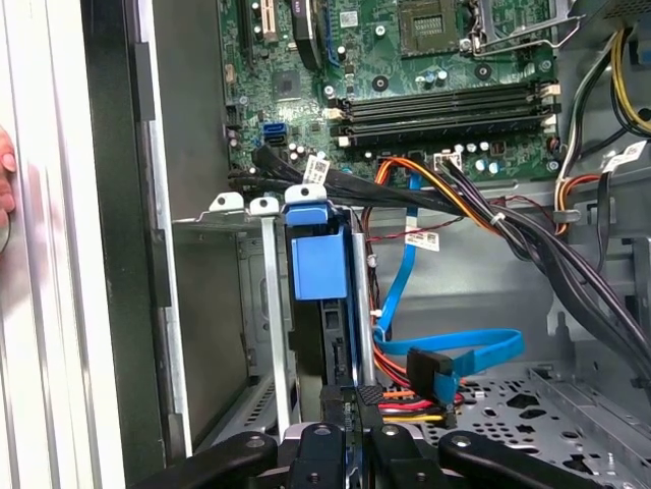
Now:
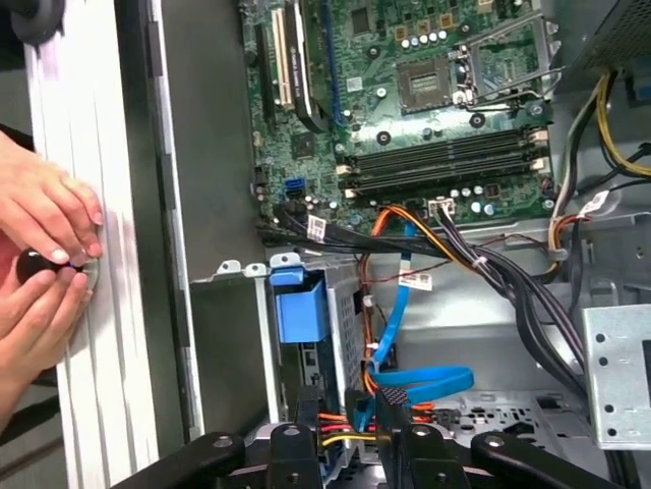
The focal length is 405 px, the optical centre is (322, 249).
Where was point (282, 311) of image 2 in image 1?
[298, 259]
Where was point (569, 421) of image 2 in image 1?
[569, 390]
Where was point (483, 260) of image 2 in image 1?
[502, 216]
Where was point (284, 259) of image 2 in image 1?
[304, 192]
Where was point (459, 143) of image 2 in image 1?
[464, 93]
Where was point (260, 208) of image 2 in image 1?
[231, 157]
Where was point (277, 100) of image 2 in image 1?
[257, 27]
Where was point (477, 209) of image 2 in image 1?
[481, 167]
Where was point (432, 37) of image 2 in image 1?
out of view
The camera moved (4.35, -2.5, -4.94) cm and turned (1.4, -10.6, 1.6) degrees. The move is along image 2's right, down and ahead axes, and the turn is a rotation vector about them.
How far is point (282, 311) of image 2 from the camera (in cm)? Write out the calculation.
Match in image 1: (298, 259)
Lens distortion: small
With the camera's turn undone = (298, 259) rotated by (-1.4, 10.6, -1.6) degrees = (374, 269)
Parallax in x = 374 - 282 = 92 px
Pixels from centre = 374 - 322 = 52 px
Depth = (focal length · move right - pixels from centre · move ahead) / parallax = (405 · 4.35 - 52 · (-4.94)) / 92 = (1761.75 - (-256.88)) / 92 = 2018.63 / 92 = 21.9 cm
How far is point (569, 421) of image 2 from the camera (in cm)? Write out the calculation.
Match in image 1: (569, 390)
Lens distortion: small
With the camera's turn undone = (569, 390) rotated by (-1.4, 10.6, -1.6) degrees = (695, 414)
Parallax in x = 695 - 569 = 126 px
Pixels from centre = 695 - 322 = 373 px
Depth = (focal length · move right - pixels from centre · move ahead) / parallax = (405 · 4.35 - 373 · (-4.94)) / 126 = (1761.75 - (-1842.62)) / 126 = 3604.37 / 126 = 28.6 cm
